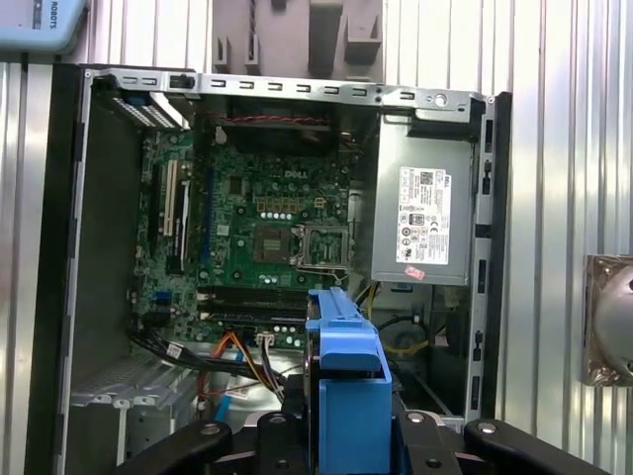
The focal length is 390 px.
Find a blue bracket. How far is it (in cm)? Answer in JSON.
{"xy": [354, 405], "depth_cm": 11.3}
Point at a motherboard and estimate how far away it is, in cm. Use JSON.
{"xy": [242, 232], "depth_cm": 45.7}
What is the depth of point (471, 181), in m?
0.32
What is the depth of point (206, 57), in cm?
48.1
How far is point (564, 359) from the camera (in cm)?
48.1
